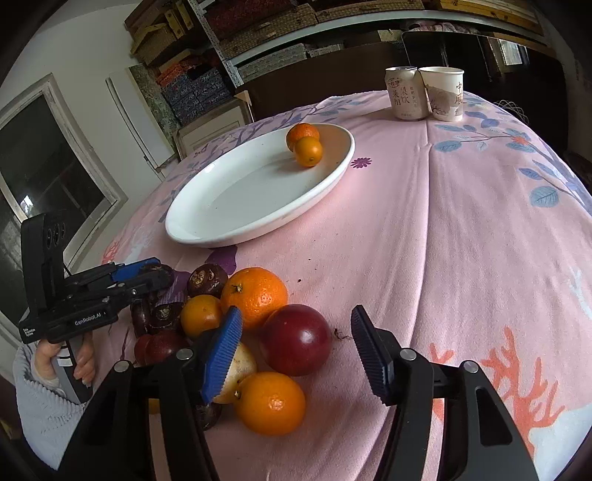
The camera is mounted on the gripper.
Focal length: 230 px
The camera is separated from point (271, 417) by 0.082 metres.
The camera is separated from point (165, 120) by 1.230 metres.
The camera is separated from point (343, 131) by 0.246 metres.
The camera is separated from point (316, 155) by 0.246 metres.
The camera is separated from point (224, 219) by 0.252 metres.
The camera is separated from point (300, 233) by 0.202 metres.
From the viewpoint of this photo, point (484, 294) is 0.101 metres away.
